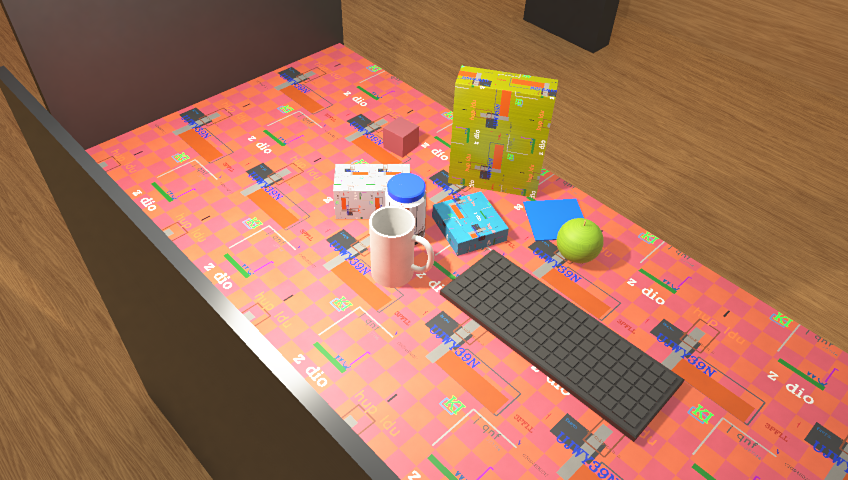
Q: How far away from the viewer does the tile at (550, 216) sit?
1: 1788 millimeters 2: 815 millimeters 3: 1207 millimeters 4: 550 millimeters
A: 3
Q: whether the keyboard at (564, 343) is farther from the viewer than the box at (500, 130)
1: Yes 2: No
A: 2
Q: Straight-line distance, the box at (500, 130) to the block at (401, 136)?
1: 458 millimeters 2: 214 millimeters
A: 2
